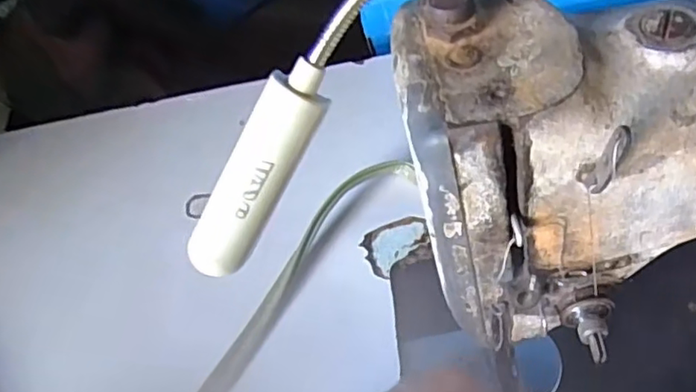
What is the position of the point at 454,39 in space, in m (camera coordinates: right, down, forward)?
(0.035, -0.050, 0.186)

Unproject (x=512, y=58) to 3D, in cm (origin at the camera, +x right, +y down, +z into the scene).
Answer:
(5.1, -4.2, 17.7)

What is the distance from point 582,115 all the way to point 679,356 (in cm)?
24.4

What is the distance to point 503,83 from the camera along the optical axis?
17.1 centimetres

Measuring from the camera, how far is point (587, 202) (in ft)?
0.61

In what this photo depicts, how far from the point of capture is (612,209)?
0.19 metres

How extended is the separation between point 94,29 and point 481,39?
866mm

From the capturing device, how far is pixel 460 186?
0.18m

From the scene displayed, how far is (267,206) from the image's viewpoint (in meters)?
0.23

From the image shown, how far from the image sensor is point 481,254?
20.7 centimetres

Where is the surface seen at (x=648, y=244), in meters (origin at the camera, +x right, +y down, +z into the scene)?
(0.115, 0.018, 0.206)

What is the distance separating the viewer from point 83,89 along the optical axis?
92.0 centimetres

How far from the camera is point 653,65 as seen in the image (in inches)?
6.69

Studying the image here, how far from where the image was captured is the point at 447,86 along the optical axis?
176mm

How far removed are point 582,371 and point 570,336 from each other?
0.078 ft

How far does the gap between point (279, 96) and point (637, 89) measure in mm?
121
